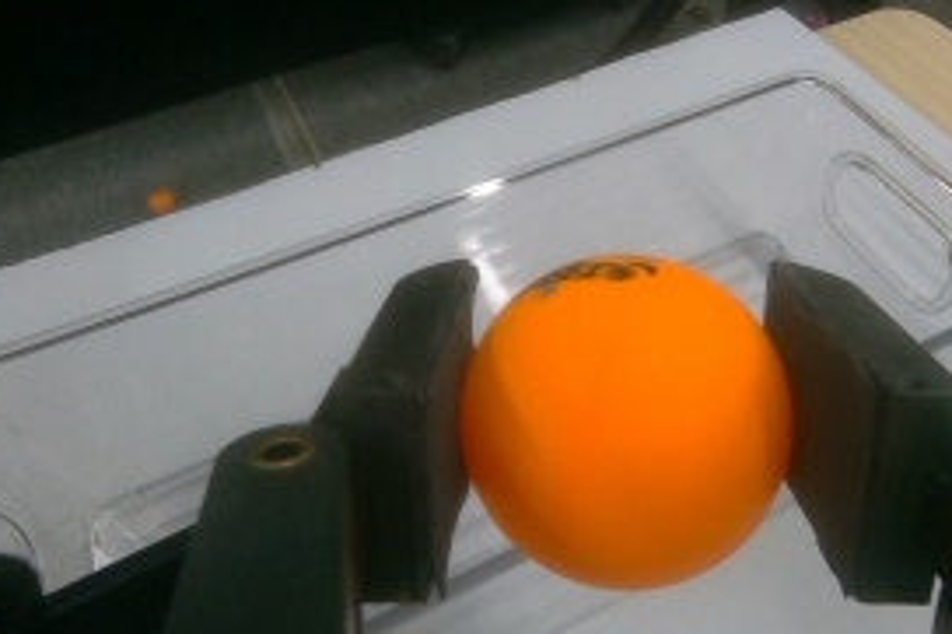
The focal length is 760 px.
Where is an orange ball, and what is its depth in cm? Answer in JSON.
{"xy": [628, 394], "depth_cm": 7.4}
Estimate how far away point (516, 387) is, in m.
0.077
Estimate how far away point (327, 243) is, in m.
0.195
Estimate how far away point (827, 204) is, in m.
0.259
